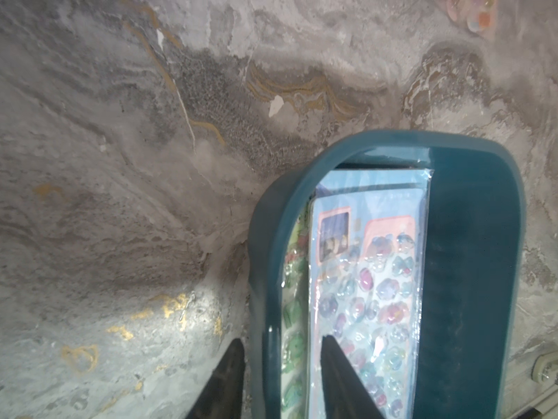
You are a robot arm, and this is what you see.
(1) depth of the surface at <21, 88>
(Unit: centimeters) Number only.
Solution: 9.5
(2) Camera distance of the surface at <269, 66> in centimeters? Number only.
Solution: 13.3
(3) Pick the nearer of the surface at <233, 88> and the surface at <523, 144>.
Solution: surface at <233, 88>
